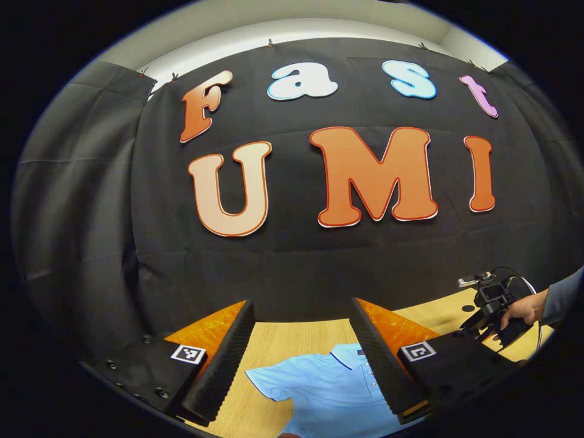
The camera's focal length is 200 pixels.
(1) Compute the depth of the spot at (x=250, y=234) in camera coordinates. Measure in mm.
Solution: Approximately 588mm.
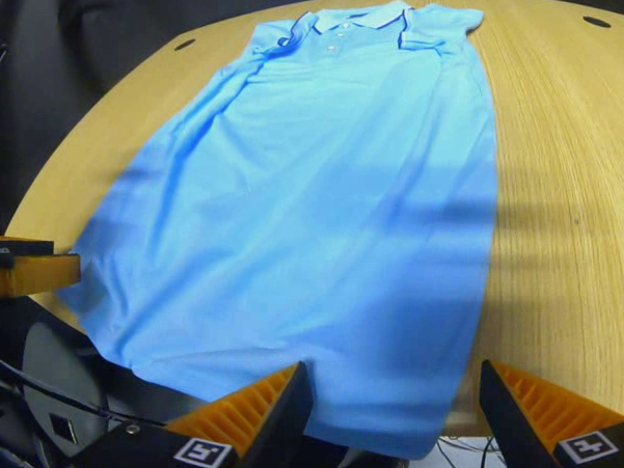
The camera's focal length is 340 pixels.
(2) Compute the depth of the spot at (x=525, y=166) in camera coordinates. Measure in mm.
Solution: Approximately 184mm.
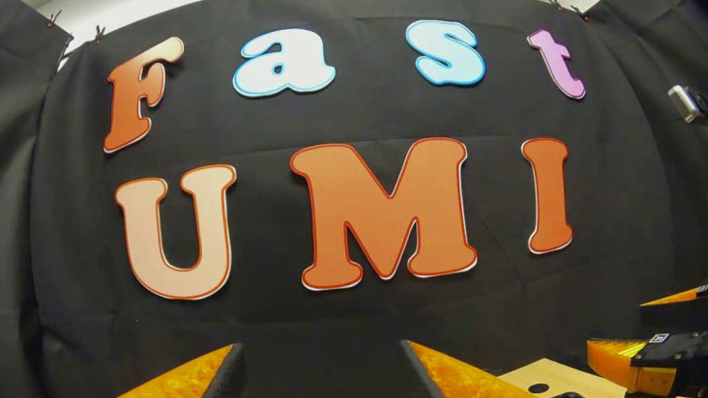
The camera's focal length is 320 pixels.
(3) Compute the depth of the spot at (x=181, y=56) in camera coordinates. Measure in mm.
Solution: Approximately 763mm.
